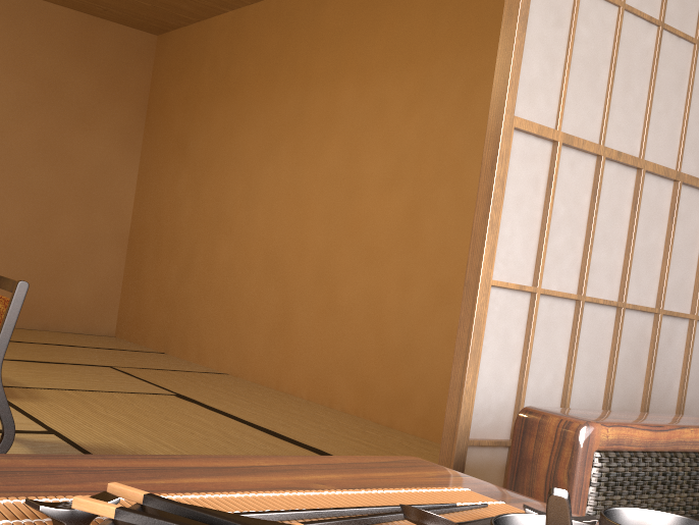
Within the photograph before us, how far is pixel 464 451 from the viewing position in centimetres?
162

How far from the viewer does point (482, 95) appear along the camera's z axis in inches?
170

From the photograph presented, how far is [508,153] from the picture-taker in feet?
5.39

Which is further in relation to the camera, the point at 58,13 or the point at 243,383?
the point at 58,13

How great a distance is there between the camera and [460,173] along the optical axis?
4361 millimetres

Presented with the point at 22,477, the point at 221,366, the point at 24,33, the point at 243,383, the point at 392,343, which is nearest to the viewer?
the point at 22,477

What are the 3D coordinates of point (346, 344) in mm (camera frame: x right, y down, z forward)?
(-14, 444, 4898)

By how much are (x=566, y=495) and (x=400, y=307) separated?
4177 millimetres

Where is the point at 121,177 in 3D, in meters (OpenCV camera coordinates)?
(-1.85, -0.69, 7.40)

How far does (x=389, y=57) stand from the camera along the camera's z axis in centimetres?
493

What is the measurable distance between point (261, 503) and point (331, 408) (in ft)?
14.3

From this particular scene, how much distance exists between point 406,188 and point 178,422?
5.61ft

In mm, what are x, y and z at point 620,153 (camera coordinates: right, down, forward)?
(547, -220, 1831)

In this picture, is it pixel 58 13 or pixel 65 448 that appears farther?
pixel 58 13

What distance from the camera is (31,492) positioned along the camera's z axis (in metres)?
0.56

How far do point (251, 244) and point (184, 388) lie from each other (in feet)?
4.27

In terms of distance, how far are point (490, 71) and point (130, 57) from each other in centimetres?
402

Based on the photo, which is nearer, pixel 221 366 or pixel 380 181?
pixel 380 181

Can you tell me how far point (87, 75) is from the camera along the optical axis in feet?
23.6

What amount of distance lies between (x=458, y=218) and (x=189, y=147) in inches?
120

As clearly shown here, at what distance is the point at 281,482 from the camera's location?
684 millimetres

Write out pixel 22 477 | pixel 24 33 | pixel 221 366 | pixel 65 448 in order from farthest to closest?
pixel 24 33, pixel 221 366, pixel 65 448, pixel 22 477

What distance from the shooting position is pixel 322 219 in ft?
17.2
